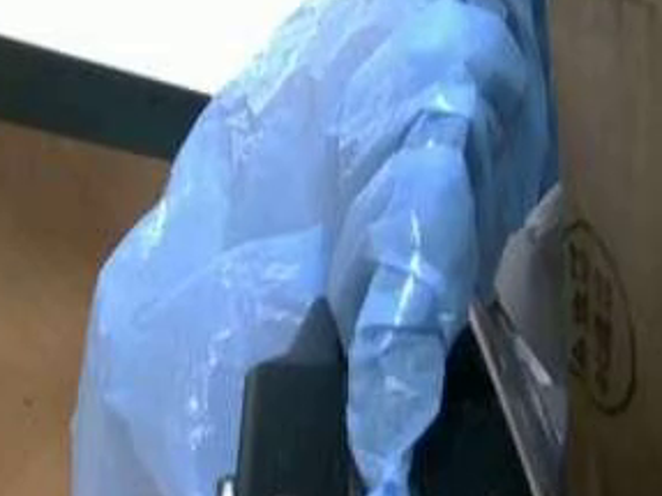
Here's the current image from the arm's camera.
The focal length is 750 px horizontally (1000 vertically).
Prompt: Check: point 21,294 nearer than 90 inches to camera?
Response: Yes

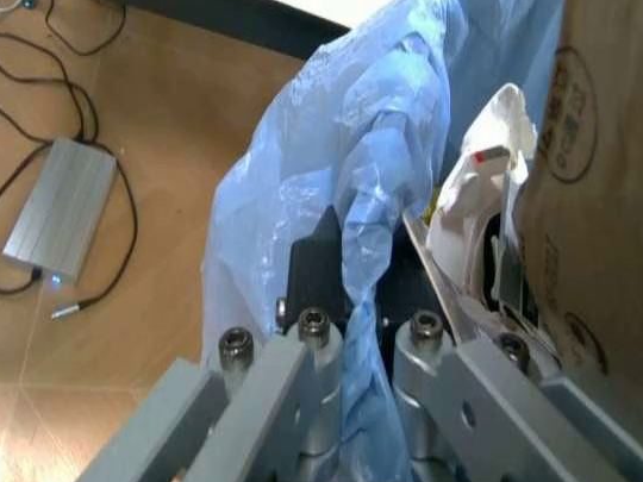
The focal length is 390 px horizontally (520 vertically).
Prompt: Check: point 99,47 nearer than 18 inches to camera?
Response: No

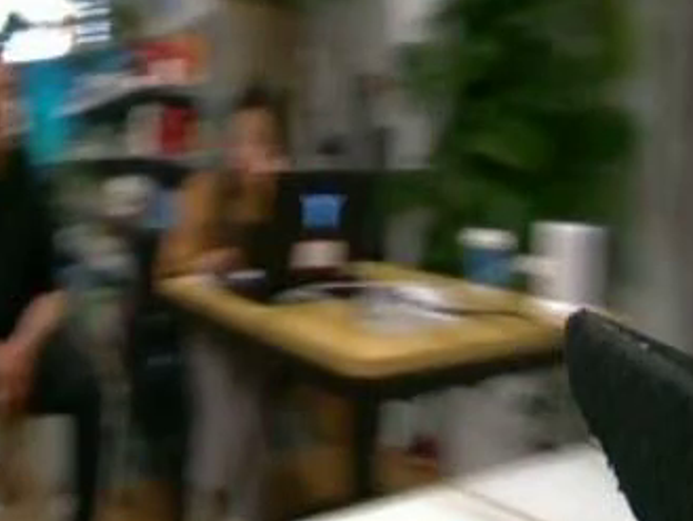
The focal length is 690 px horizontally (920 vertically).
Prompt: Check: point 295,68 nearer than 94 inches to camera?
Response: No

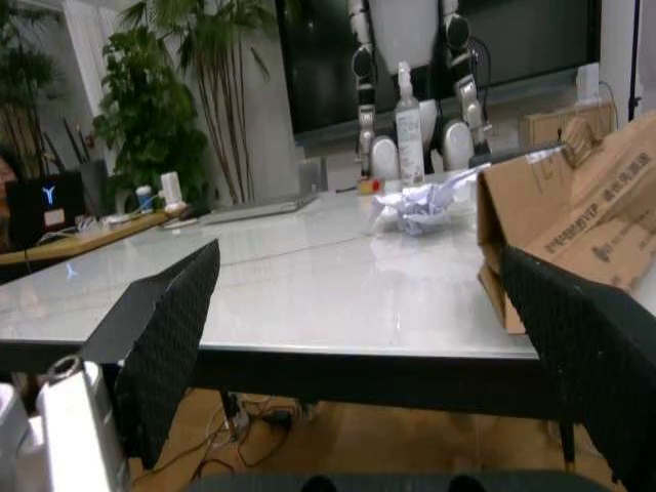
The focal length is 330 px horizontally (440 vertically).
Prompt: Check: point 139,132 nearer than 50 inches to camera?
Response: No

